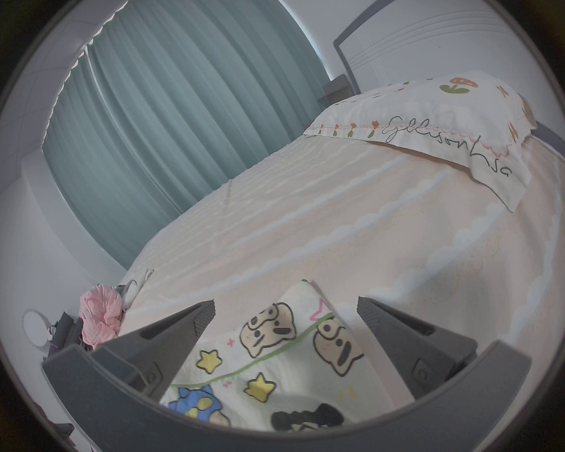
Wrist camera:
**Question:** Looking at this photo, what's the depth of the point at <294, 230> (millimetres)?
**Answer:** The depth is 193 millimetres.

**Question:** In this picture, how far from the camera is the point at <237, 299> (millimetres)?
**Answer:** Looks like 152 millimetres.

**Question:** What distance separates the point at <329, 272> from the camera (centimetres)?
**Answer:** That's 12.4 centimetres.

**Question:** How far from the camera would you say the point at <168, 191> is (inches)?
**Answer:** The camera is 45.3 inches from the point at <168, 191>.

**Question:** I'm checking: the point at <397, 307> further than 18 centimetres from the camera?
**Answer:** no

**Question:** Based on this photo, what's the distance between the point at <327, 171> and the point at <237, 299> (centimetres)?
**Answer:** They're about 25.7 centimetres apart.

